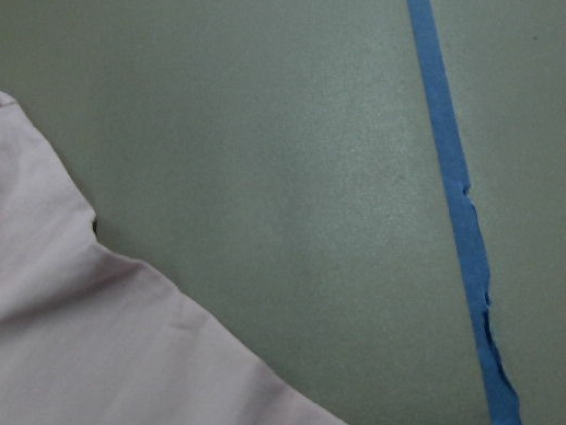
Query: Is the surface at 431,294 at less than 80 mm from the camera?
A) No
B) Yes
Result: A
Query: For the surface at 253,102 and the sleeve at 77,362, which is farther from the camera?
A) the sleeve at 77,362
B) the surface at 253,102
Result: B
Query: I'm wondering how far the surface at 253,102 is from the sleeve at 77,362.
A) 67 mm
B) 120 mm
Result: B
Query: Which is closer to where the photo was taken from, the surface at 347,1 or the surface at 480,273?
A) the surface at 480,273
B) the surface at 347,1
Result: A
Query: How far is the surface at 365,133 away from the surface at 240,173?
A) 172 mm
B) 116 mm
C) 78 mm
D) 53 mm
Result: D
Query: depth of the surface at 257,112
A) 211 mm
B) 439 mm
Result: A
Query: Work out how far the surface at 480,273 is from the surface at 431,294.
A) 40 mm
B) 184 mm
C) 19 mm
D) 86 mm
Result: C
